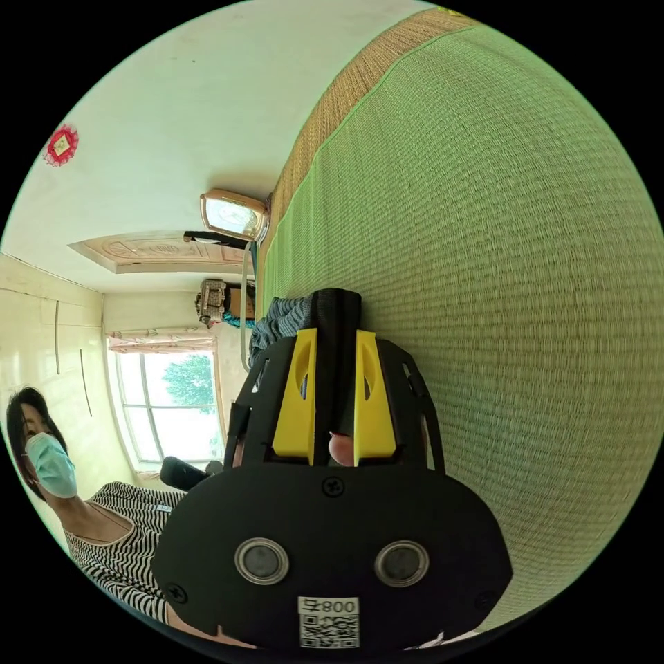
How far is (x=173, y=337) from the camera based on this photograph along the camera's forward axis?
188.1 centimetres

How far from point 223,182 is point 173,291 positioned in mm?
2162

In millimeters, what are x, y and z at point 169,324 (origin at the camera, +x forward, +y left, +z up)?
(1899, 2060, 160)

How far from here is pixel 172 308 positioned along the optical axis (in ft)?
6.25

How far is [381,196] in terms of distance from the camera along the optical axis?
141 millimetres

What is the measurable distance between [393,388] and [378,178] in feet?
0.58

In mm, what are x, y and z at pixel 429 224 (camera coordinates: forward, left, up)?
(105, -61, 73)

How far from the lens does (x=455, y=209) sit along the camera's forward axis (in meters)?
0.09

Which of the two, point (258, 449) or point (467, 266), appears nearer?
point (258, 449)

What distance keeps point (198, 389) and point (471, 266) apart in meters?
3.00

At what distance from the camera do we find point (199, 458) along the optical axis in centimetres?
222.4

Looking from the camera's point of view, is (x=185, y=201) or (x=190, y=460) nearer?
(x=185, y=201)

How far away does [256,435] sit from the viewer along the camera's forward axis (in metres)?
0.06

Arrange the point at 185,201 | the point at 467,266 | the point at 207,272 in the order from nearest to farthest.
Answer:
the point at 467,266 < the point at 185,201 < the point at 207,272

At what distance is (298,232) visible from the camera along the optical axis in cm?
35.0

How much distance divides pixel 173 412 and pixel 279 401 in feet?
10.50

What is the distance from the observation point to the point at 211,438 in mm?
2314

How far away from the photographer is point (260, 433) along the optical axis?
62mm

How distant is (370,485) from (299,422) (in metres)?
0.03

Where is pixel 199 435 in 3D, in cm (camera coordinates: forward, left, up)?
(223.9, 200.3, -144.0)

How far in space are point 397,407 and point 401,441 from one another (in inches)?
0.58

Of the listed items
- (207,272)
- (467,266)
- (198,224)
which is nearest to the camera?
(467,266)
